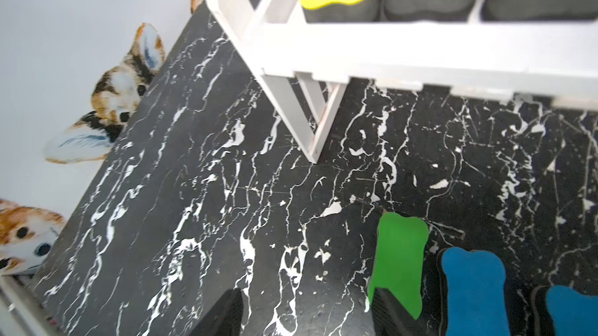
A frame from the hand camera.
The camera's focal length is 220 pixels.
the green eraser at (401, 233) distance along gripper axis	81 mm
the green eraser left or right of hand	right
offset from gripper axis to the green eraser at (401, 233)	right 71 mm / down 34 mm
